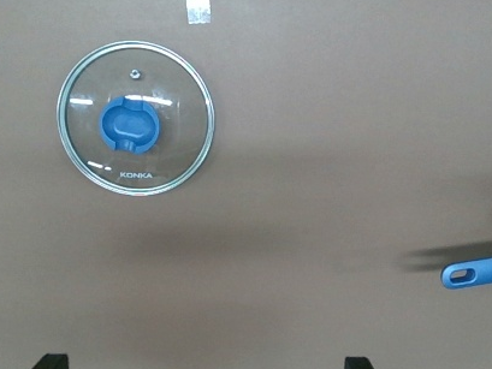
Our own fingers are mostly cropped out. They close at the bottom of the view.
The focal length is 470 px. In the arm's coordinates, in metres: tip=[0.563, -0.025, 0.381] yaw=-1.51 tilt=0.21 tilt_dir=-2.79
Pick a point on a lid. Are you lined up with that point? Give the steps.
Lid: at (135, 132)
Spot straight below the gripper: (208, 148)
Gap right in the image ≈ -0.073 m
Gap up in the image ≈ 0.029 m
Image right, in the arm's axes = (cos(yaw), sin(yaw)) = (cos(-1.51), sin(-1.51)) = (0.061, -0.998)
Image up, in the arm's axes = (-sin(yaw), cos(yaw)) = (0.998, 0.061)
Move = gap right × image right + gap up × image up = -0.073 × (0.061, -0.998) + 0.029 × (0.998, 0.061) = (0.024, 0.075) m
Target = tip + move = (0.563, -0.025) + (0.024, 0.075) = (0.587, 0.050) m
Distance to move = √(0.024² + 0.075²) = 0.079 m
Lined up (within 0.02 m)? 0.079 ≥ 0.02, so no
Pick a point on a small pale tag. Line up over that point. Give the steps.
Small pale tag: at (199, 11)
Spot straight below the gripper: (208, 148)
Gap right in the image ≈ -0.005 m
Gap up in the image ≈ 0.149 m
Image right, in the arm's axes = (cos(yaw), sin(yaw)) = (cos(-1.51), sin(-1.51)) = (0.061, -0.998)
Image up, in the arm's axes = (-sin(yaw), cos(yaw)) = (0.998, 0.061)
Move = gap right × image right + gap up × image up = -0.005 × (0.061, -0.998) + 0.149 × (0.998, 0.061) = (0.148, 0.014) m
Target = tip + move = (0.563, -0.025) + (0.148, 0.014) = (0.711, -0.011) m
Distance to move = √(0.148² + 0.014²) = 0.149 m
Lined up to begin with (within 0.02 m)? 0.149 ≥ 0.02, so no
